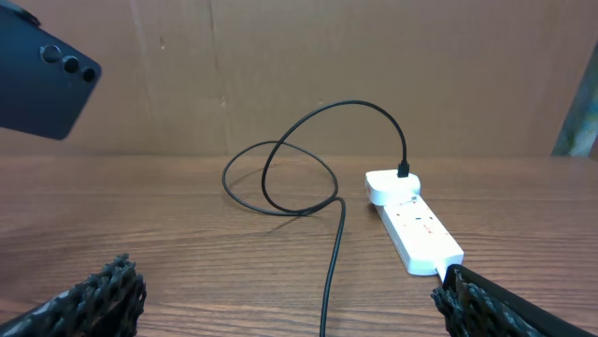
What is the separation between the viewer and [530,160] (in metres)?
0.584

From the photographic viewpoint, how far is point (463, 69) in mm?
543

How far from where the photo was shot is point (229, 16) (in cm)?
52.9

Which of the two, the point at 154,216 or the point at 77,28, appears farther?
the point at 77,28

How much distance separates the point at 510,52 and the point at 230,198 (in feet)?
1.781

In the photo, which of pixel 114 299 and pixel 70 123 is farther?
pixel 70 123

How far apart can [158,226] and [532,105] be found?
2.230ft

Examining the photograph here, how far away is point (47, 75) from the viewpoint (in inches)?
8.87

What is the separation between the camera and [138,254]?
0.376m

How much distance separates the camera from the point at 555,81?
0.540 m

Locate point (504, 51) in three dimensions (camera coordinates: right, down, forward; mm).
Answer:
(363, -202, 525)

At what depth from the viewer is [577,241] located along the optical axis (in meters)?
0.373

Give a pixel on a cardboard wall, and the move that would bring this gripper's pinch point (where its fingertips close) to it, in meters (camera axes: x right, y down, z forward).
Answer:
[375, 65], offset (0.143, -0.220, 0.455)

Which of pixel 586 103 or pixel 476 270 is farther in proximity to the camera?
pixel 586 103

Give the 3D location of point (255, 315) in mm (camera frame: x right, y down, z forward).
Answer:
(-39, 144, 292)

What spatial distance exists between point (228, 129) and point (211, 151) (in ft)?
0.210

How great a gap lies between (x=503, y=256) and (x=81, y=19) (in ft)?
2.492

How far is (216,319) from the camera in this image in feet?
0.949
